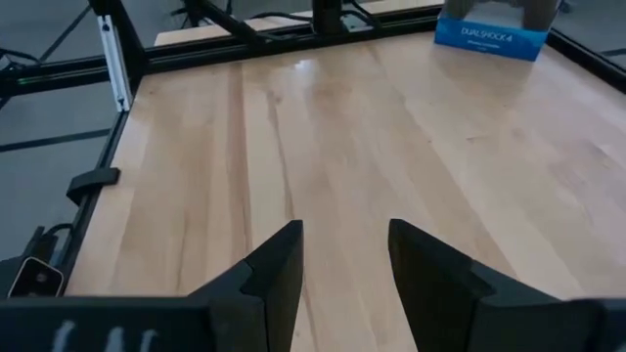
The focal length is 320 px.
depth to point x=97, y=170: 406 mm
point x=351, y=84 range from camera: 505 mm
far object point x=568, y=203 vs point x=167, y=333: Point x=568, y=203
